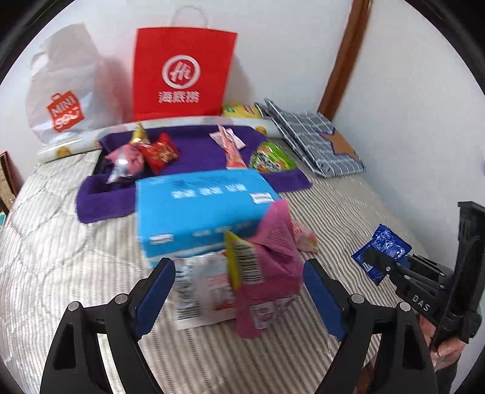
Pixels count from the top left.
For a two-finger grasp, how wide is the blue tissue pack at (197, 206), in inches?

Something like 3.6 in.

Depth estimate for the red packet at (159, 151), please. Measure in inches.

Its depth is about 10.7 in.

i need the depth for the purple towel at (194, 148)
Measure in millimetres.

It's roughly 356 mm from the lens.

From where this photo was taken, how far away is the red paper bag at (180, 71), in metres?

About 0.317 m from the camera.

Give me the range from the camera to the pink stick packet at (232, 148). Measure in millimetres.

339 mm.

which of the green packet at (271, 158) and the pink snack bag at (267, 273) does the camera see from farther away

The green packet is farther.

